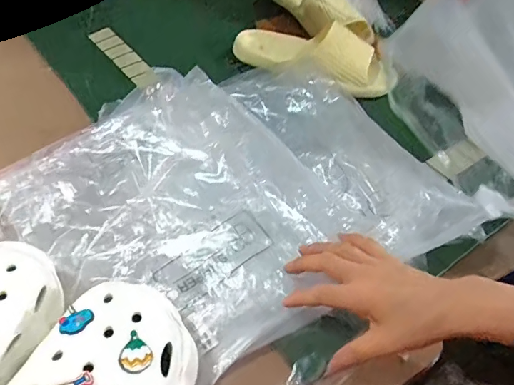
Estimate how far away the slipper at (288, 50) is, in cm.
69.9
